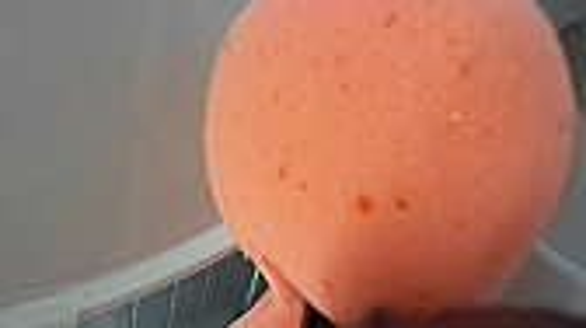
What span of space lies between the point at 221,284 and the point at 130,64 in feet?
2.375

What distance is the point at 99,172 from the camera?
165 mm

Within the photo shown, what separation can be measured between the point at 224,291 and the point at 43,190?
2.359ft

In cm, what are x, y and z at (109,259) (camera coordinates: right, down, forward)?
(-10.1, 5.4, 17.6)

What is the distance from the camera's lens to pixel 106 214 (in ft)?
0.560

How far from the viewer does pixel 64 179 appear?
0.158m

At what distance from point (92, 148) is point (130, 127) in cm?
2.2

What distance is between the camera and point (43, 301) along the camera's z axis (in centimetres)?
15.7

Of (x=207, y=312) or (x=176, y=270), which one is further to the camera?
(x=207, y=312)

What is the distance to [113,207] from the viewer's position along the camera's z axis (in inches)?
6.77

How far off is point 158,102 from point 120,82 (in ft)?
0.069

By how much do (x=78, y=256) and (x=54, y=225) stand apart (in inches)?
0.86

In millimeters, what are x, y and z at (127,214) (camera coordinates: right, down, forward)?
(-91, 28, 176)

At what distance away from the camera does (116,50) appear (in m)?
0.152

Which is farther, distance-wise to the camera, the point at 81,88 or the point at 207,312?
the point at 207,312

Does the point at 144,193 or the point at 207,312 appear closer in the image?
the point at 144,193

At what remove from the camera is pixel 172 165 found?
18.4 cm

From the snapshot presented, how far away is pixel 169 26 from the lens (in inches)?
6.28

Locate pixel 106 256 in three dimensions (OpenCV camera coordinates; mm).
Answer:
(-103, 52, 175)

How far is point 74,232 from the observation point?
6.46 inches

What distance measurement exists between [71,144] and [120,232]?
5.5 cm
